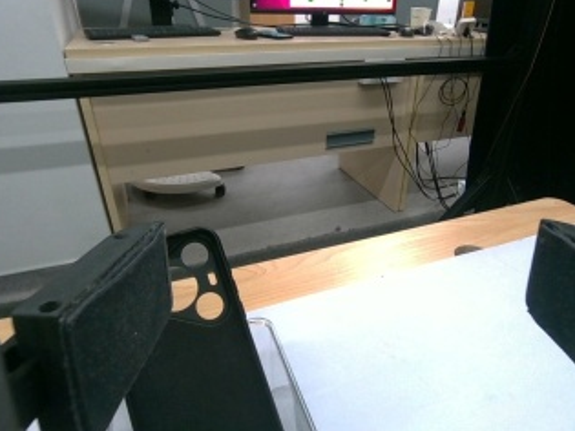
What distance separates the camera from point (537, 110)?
1306 millimetres

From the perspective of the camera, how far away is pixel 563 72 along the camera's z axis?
1.253 m

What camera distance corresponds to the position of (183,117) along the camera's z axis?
1313mm

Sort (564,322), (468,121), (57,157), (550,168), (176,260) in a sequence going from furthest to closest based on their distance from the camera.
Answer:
(468,121) > (550,168) > (57,157) > (176,260) > (564,322)

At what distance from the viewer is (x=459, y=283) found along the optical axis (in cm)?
40.7

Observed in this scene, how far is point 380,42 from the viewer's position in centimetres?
142.1

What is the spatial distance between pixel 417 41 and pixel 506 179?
2.024 ft

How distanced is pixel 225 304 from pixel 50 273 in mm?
1343

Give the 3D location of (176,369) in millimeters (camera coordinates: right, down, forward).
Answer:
(-67, 93, 242)

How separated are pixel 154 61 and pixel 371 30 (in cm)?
87.6

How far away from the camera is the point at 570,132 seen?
1332mm

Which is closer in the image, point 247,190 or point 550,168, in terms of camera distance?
point 550,168

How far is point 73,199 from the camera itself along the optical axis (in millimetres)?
1280

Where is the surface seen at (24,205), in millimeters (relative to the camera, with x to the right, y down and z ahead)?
(-799, -31, 1236)

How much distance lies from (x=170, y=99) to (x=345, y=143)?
0.681 m

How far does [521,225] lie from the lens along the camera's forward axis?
54.4 cm

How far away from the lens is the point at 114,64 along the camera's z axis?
3.731 feet

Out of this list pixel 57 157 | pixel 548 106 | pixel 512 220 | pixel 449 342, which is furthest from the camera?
pixel 548 106

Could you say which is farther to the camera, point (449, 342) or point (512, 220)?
point (512, 220)

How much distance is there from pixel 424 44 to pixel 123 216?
1309 millimetres

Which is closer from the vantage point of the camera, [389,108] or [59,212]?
[59,212]

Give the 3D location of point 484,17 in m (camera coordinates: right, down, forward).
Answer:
(0.905, -0.910, 1.761)

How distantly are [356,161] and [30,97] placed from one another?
5.005ft
